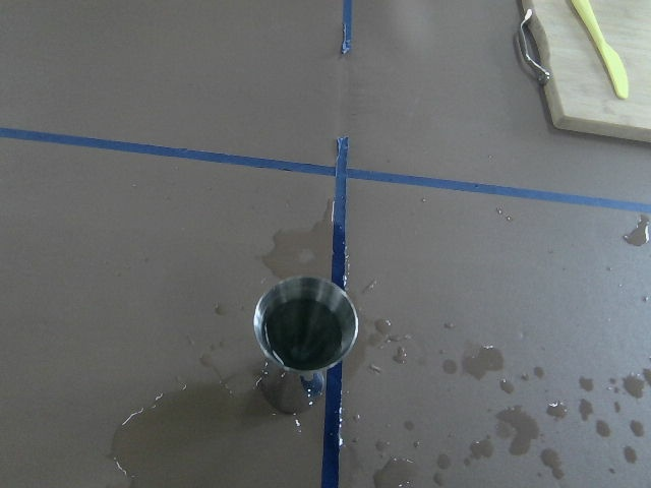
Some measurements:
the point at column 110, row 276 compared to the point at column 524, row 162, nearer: the point at column 110, row 276
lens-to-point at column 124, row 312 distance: 0.33 metres
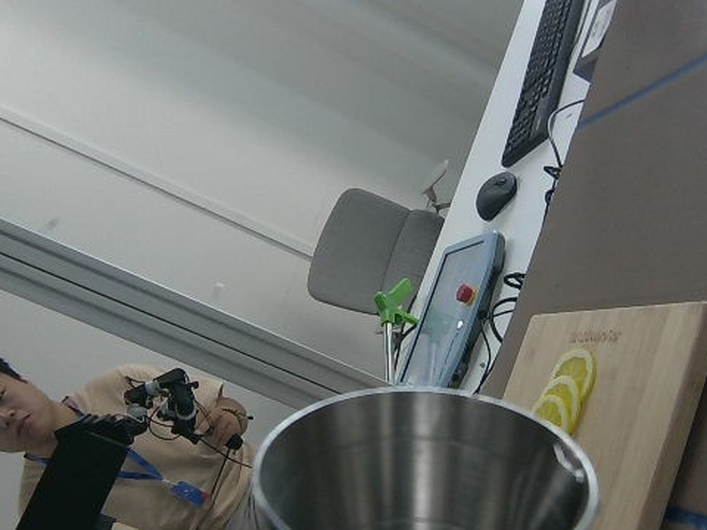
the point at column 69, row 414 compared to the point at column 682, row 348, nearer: the point at column 682, row 348
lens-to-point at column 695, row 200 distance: 0.56 metres
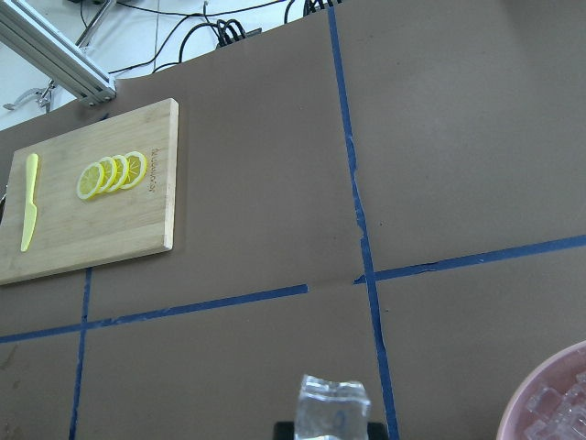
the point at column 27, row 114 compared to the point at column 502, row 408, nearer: the point at column 502, row 408
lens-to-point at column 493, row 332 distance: 0.40 metres
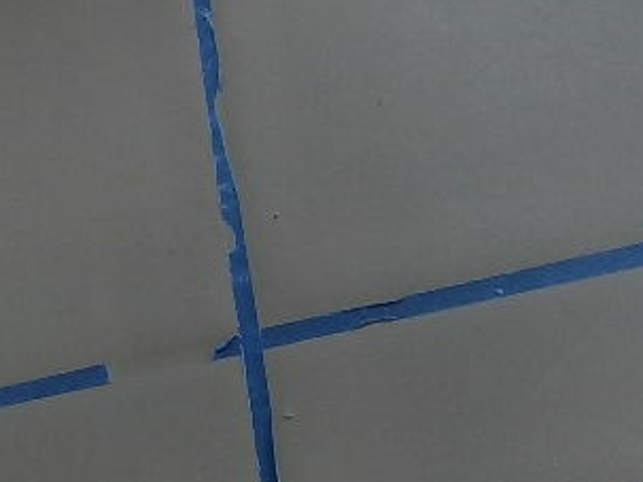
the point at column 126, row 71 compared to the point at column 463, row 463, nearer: the point at column 463, row 463
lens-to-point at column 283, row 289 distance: 0.46 metres
